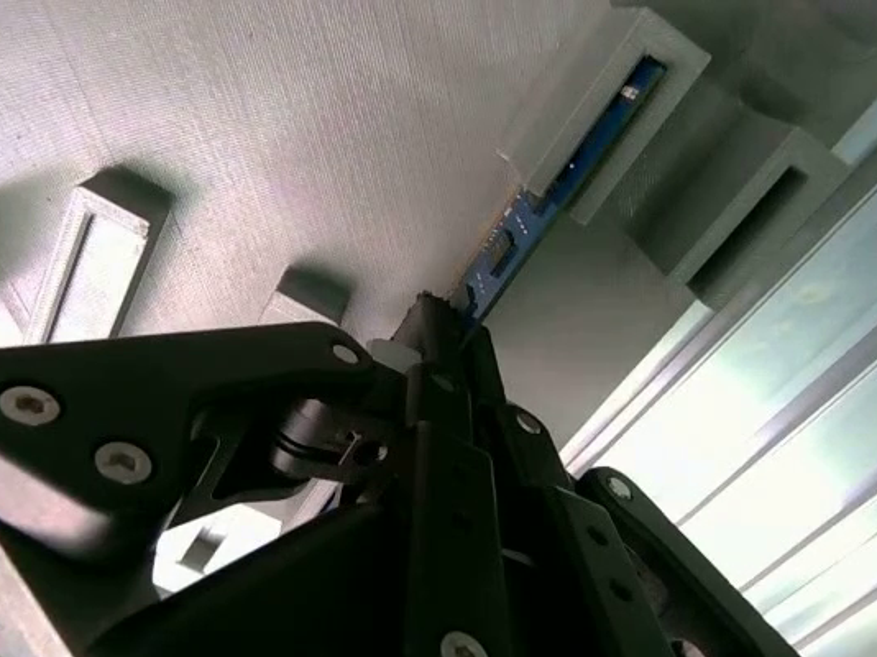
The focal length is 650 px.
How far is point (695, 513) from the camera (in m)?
0.202
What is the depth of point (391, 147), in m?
0.142
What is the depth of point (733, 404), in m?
0.181
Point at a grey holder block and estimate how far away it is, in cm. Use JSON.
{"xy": [769, 173], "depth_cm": 12.1}
